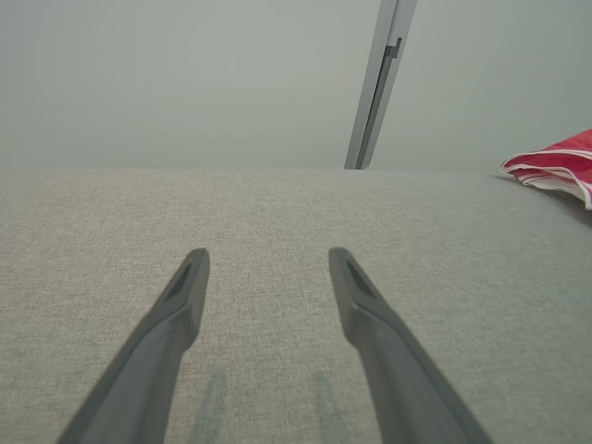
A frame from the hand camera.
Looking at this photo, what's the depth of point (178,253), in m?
approximately 0.203 metres
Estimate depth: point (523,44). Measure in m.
approximately 0.642 metres
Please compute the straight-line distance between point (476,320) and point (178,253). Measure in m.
approximately 0.192 metres
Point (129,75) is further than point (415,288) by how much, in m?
approximately 0.335 metres
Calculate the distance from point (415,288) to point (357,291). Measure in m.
approximately 0.129 metres
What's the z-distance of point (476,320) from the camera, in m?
approximately 0.179 metres
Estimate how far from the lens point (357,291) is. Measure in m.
approximately 0.084 metres
